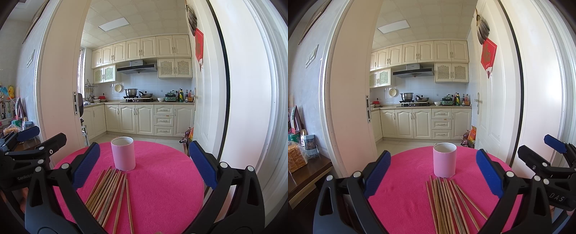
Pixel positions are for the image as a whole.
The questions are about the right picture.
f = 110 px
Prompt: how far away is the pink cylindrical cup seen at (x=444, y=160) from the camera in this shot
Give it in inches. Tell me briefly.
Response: The pink cylindrical cup seen at (x=444, y=160) sits about 13.2 inches away.

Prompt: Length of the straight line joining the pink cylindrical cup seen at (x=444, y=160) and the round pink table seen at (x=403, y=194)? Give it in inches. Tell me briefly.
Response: Just about 6.8 inches.

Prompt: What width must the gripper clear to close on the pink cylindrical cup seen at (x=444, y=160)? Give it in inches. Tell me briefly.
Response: 3.0 inches or so.

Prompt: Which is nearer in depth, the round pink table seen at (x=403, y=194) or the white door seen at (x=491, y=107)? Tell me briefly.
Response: The round pink table is the nearer one.

